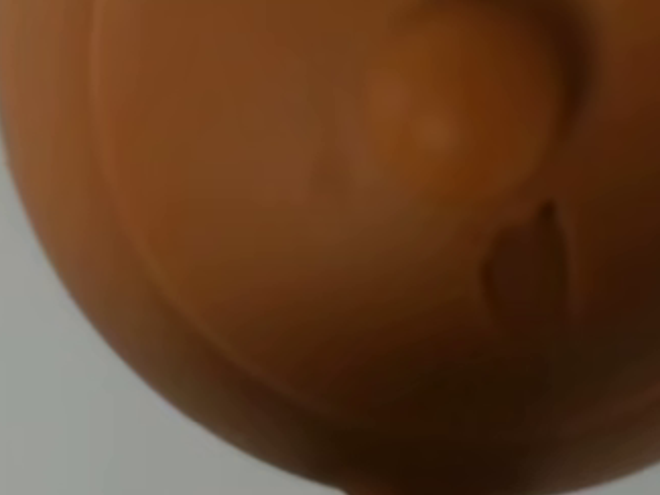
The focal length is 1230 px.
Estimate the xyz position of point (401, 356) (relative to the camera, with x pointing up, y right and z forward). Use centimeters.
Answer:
(-0.9, 0.6, 9.8)

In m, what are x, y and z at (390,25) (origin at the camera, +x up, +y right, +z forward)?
(0.016, 0.005, 0.092)

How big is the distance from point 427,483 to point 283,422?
0.01 metres

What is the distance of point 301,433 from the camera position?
0.10 m

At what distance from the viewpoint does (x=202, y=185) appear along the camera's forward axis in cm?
9.6

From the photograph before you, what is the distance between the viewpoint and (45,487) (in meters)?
0.43

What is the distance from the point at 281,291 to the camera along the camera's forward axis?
97 millimetres

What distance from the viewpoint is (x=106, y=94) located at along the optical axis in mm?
96

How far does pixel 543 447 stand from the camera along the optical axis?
0.336 feet

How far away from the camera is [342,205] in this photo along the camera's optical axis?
0.311 feet

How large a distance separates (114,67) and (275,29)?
0.01 meters

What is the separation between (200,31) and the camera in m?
0.09

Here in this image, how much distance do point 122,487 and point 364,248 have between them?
347mm

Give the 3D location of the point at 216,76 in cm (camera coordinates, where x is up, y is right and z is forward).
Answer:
(1.3, -0.9, 9.4)

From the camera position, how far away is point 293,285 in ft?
0.32
